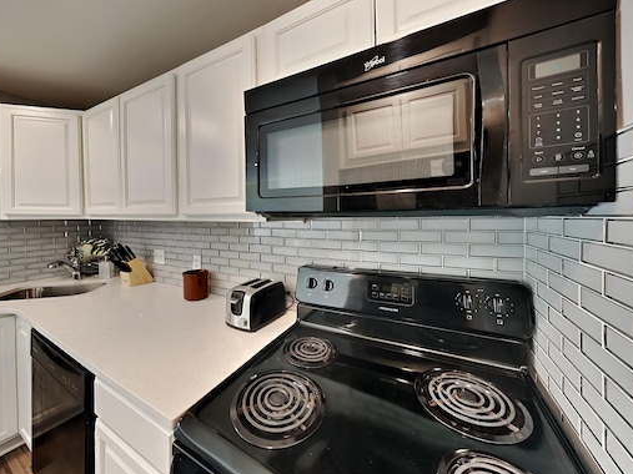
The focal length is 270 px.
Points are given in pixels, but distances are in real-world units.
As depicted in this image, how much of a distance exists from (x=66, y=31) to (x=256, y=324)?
69.6 inches

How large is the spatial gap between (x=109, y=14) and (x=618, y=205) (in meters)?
1.93

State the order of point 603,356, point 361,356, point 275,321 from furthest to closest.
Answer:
1. point 275,321
2. point 361,356
3. point 603,356

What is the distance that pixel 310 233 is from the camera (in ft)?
4.24

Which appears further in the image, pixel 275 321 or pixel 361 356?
pixel 275 321

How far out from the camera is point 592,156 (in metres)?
0.52

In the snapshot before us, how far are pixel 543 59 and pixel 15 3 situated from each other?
1998mm

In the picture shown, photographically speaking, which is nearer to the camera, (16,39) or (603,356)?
(603,356)

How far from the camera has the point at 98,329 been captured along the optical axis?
114cm

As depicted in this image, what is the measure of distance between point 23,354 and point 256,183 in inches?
69.8

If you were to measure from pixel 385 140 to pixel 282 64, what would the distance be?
1.78ft

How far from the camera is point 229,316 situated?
46.6 inches

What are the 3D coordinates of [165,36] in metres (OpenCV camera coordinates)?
(-0.81, -1.07, 1.35)

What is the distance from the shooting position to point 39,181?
1.70 metres

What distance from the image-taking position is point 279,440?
0.61 m

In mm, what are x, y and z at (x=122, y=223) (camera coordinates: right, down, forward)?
(-1654, -119, 2189)

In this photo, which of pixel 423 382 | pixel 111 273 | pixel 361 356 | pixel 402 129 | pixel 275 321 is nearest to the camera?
pixel 402 129

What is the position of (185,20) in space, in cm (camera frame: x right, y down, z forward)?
(-65, -107, 124)

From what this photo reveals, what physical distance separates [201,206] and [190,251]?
2.10 feet

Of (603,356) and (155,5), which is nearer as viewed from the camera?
(603,356)

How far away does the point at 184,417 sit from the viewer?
0.67 meters

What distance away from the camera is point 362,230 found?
3.84 ft

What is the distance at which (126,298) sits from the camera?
1580 millimetres
